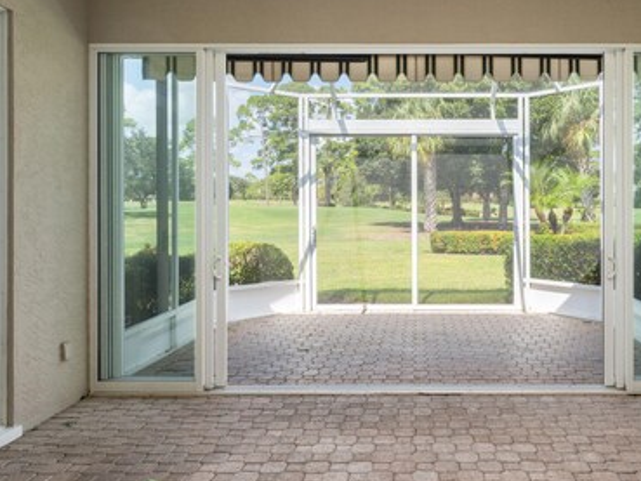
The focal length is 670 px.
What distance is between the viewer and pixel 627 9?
13.2ft

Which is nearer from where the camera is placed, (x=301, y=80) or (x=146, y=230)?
(x=146, y=230)

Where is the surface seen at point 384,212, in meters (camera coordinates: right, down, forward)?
(0.75, -0.32, 7.72)

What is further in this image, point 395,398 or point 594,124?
point 594,124

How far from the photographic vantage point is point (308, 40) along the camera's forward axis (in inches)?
169

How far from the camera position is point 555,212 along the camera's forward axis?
7471 mm

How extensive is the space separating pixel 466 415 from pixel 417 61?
2.53 meters

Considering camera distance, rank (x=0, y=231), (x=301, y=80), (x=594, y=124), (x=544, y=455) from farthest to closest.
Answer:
(x=594, y=124)
(x=301, y=80)
(x=0, y=231)
(x=544, y=455)

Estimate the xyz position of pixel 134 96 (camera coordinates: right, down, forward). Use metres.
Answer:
(-1.19, -0.94, 4.52)

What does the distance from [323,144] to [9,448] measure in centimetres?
491

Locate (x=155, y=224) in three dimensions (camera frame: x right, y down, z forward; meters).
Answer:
(-1.06, -0.11, 4.56)

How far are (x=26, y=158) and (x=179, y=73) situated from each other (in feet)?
3.60

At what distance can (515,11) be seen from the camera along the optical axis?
13.5 ft

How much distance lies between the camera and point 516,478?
9.83 feet

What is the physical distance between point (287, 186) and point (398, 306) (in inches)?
75.0

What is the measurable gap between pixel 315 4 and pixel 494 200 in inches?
157

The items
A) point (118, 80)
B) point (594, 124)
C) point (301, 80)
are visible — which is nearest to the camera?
point (118, 80)

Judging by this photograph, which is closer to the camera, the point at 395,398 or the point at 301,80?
the point at 395,398

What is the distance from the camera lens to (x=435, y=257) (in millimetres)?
7686

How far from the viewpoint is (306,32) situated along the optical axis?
169 inches

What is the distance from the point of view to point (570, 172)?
737cm

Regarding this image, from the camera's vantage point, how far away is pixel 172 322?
4587 millimetres

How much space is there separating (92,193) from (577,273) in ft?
17.2
